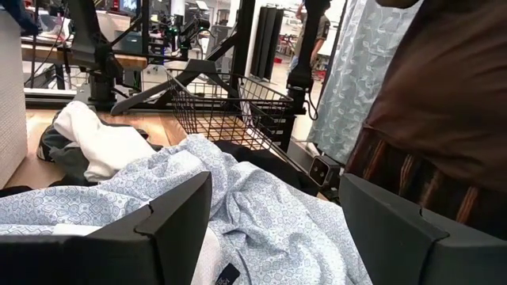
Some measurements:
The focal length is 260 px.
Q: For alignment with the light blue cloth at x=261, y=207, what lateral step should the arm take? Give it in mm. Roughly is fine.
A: 3 millimetres left.
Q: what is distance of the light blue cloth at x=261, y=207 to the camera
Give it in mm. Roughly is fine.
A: Somewhere near 308 millimetres.
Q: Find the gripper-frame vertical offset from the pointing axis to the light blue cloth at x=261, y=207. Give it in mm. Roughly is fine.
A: You need 120 millimetres down.
